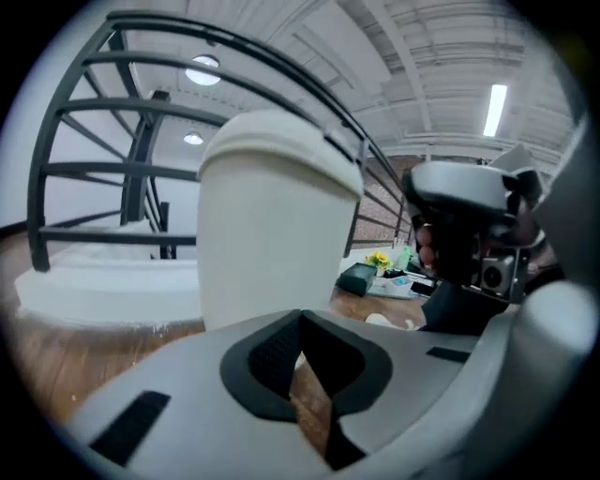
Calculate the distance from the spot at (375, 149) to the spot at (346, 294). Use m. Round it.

1.10 m

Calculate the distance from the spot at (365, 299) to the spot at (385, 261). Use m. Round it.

0.51 m

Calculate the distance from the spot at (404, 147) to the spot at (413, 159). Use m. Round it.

0.46 m

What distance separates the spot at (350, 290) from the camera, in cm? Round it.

71 cm

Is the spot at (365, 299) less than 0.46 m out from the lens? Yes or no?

no

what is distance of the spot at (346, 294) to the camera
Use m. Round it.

0.68 m

